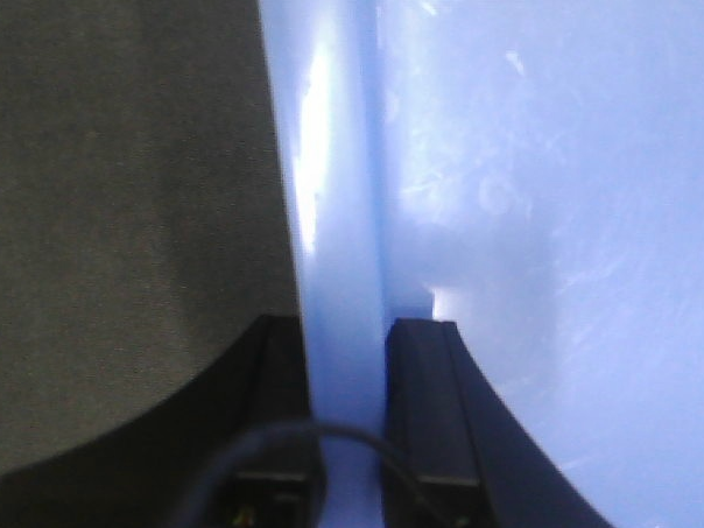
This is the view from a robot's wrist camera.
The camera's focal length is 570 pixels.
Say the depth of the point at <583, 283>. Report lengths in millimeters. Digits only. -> 141
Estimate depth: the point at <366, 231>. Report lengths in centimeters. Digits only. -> 11.4
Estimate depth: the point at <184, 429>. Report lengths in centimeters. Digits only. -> 7.3
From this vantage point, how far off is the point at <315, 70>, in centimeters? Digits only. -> 9.7
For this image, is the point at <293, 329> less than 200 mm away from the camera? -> Yep.
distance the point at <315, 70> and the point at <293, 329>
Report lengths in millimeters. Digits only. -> 45
